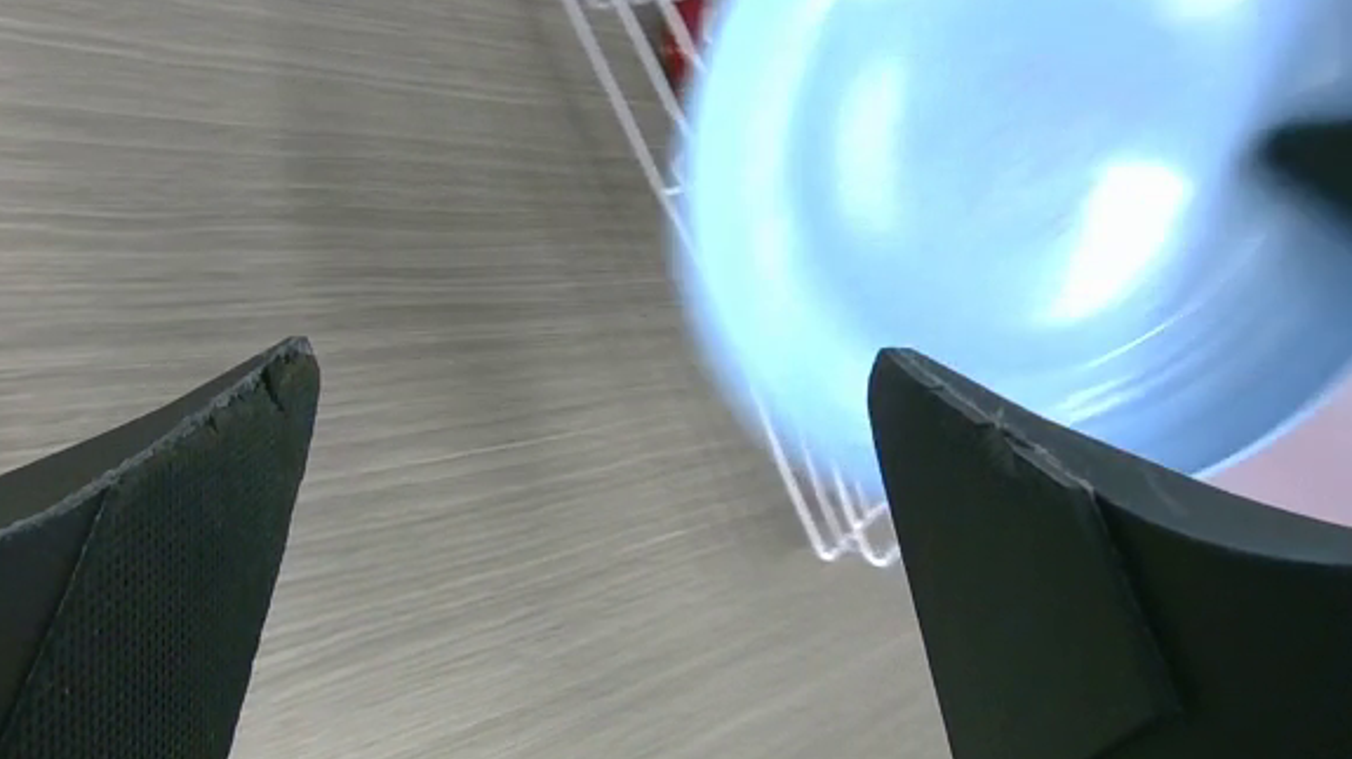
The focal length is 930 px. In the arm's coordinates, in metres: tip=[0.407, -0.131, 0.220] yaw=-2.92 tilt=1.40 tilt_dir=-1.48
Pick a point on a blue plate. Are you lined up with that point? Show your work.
Blue plate: pixel (1012, 41)
Spot straight below the gripper: (221, 538)
Offset right in the image ≈ 0.104 m
Offset up in the image ≈ 0.099 m
Image right, in the arm's axes = (cos(yaw), sin(yaw)) = (cos(-2.92), sin(-2.92)) = (-0.976, -0.220)
Image up, in the arm's axes = (-sin(yaw), cos(yaw)) = (0.220, -0.976)
Move = offset right × image right + offset up × image up = 0.104 × (-0.976, -0.220) + 0.099 × (0.220, -0.976) = (-0.080, -0.120) m
Target = tip + move = (0.407, -0.131) + (-0.080, -0.120) = (0.327, -0.251) m
Distance to move = √((-0.080)² + (-0.120)²) = 0.144 m
Lined up (within 0.02 m)? 0.144 ≥ 0.02, so no
